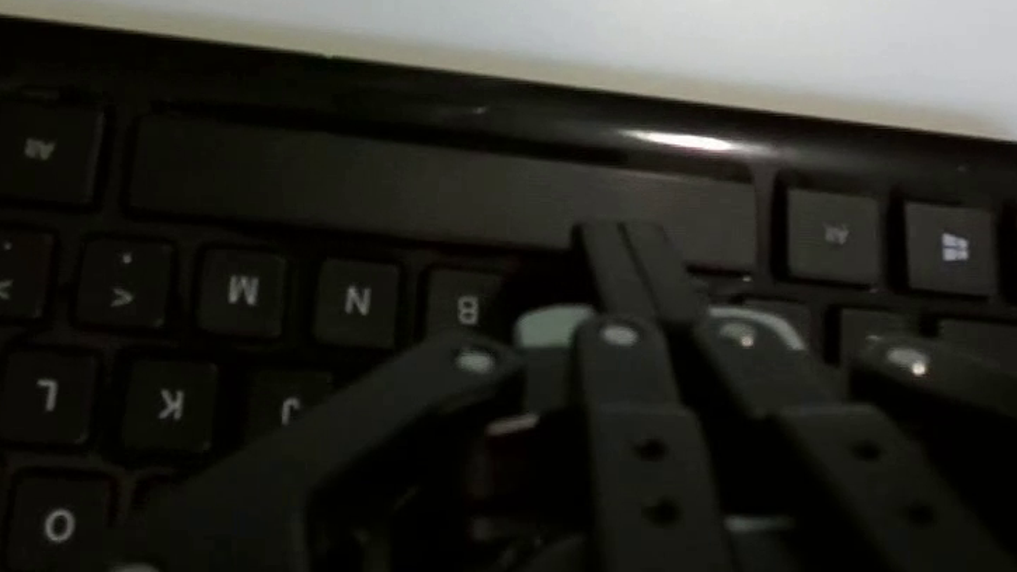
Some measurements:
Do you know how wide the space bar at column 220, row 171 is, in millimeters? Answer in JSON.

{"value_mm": 17}

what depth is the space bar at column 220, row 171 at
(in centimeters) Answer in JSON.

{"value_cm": 17.2}

